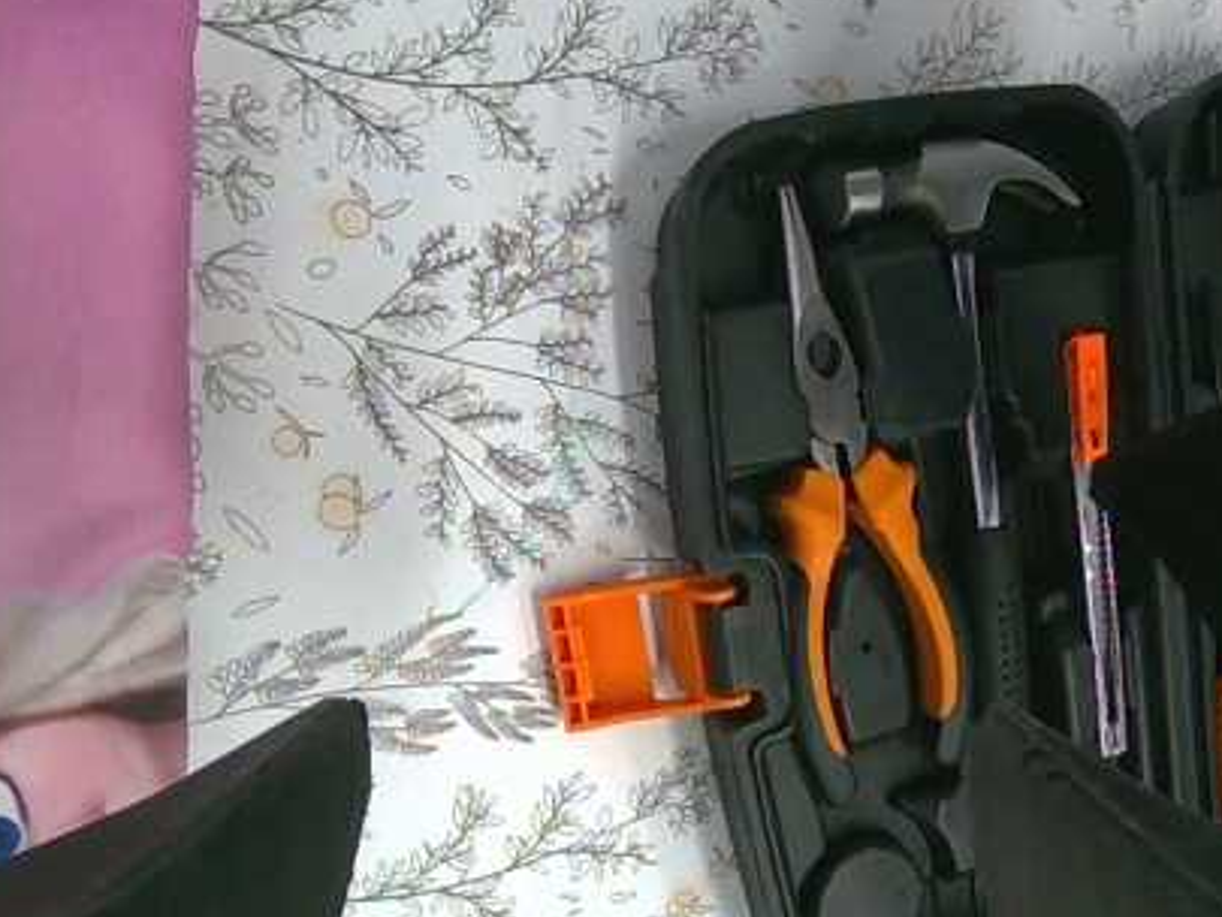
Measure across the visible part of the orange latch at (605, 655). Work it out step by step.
True size ≈ 4.0 cm
Endpoints: (552, 664), (704, 641)
Size in pixels = √((704 − 552)² + (664 − 641)²) = 154 px
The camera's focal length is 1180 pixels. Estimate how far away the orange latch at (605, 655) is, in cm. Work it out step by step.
Distance = focal length × true size ÷ size in pixels = 1180 × 4.0 ÷ 154 = 30.6 cm
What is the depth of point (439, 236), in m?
0.286
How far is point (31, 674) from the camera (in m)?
0.235
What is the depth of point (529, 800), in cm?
31.4
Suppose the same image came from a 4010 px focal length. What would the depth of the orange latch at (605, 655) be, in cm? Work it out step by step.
Distance = focal length × true size ÷ size in pixels = 4010 × 4.0 ÷ 154 = 104.2 cm
